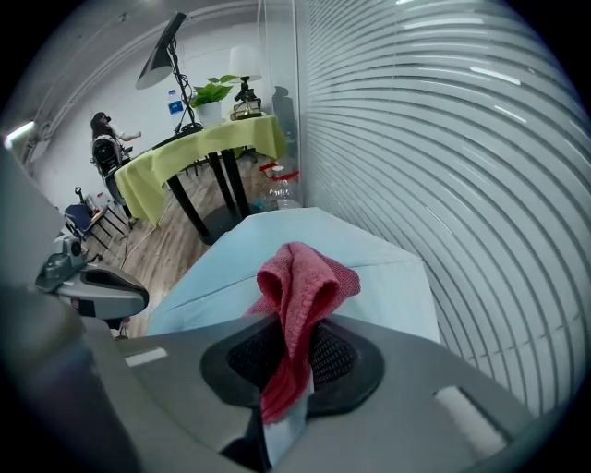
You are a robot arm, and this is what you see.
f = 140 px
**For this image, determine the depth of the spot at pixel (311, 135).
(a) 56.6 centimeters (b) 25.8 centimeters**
a

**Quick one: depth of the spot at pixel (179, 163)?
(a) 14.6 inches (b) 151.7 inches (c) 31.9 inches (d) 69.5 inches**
a

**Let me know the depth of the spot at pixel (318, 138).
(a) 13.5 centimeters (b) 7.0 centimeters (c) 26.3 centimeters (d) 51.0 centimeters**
d

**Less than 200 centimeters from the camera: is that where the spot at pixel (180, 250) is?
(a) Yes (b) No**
a

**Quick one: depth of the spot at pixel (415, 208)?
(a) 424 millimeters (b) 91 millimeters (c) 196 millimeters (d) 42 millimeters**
c

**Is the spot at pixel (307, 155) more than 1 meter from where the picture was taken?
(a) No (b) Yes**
a

